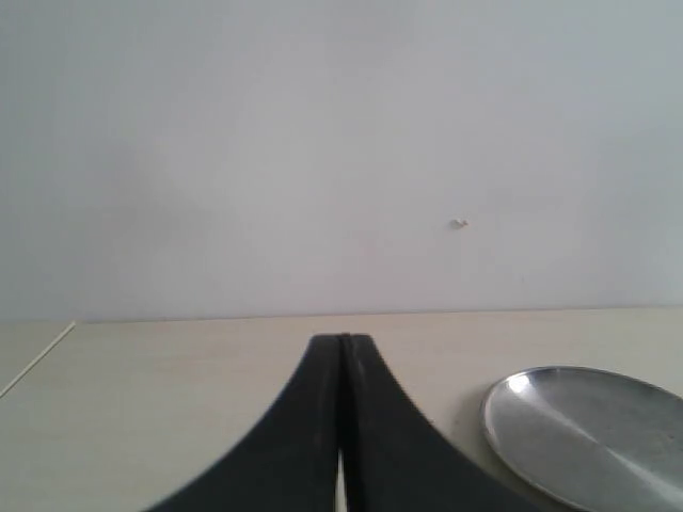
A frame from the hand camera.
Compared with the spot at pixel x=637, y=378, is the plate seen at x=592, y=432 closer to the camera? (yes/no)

yes

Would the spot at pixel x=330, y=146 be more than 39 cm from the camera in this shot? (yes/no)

yes

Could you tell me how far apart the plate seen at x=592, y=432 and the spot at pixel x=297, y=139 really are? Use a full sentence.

The Euclidean distance from the plate seen at x=592, y=432 to the spot at pixel x=297, y=139 measures 42.9 cm.

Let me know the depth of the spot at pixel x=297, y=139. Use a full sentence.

The camera is separated from the spot at pixel x=297, y=139 by 63.2 cm.

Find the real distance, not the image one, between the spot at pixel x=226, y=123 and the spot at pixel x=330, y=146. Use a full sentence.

The estimated distance from the spot at pixel x=330, y=146 to the spot at pixel x=226, y=123 is 12.6 cm.

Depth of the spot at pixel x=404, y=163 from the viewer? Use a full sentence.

The camera sees the spot at pixel x=404, y=163 at a depth of 64.2 cm.

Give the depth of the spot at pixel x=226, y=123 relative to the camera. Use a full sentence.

From where the picture was taken, the spot at pixel x=226, y=123 is about 62.6 cm away.

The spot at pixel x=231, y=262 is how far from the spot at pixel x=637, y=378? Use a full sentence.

In the real scene, the spot at pixel x=637, y=378 and the spot at pixel x=231, y=262 are separated by 48.5 cm, point to point.

